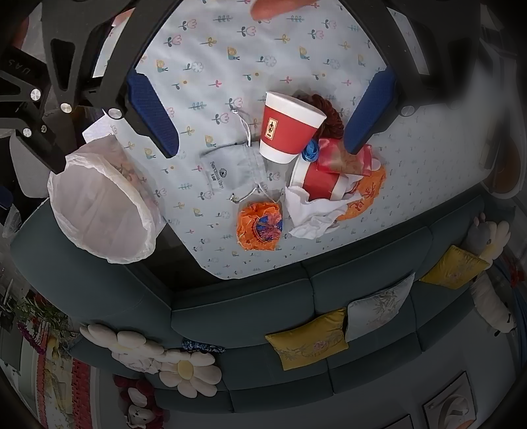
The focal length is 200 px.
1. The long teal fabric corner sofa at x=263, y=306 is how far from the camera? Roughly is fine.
The camera is 81 centimetres from the long teal fabric corner sofa at x=263, y=306.
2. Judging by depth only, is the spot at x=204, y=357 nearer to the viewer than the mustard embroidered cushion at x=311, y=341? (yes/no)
no
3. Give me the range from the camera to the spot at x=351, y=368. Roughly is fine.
Somewhere near 98 centimetres.
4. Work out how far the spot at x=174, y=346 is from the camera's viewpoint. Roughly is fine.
About 94 centimetres from the camera.
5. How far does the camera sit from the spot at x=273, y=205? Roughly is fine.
Roughly 35 centimetres from the viewpoint.
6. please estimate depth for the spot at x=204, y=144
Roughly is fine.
Estimated at 28 centimetres.
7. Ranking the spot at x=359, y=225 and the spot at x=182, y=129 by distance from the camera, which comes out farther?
The spot at x=359, y=225 is the farther one.
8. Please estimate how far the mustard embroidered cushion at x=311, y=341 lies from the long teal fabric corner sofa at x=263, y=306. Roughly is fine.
Around 36 centimetres, point to point.
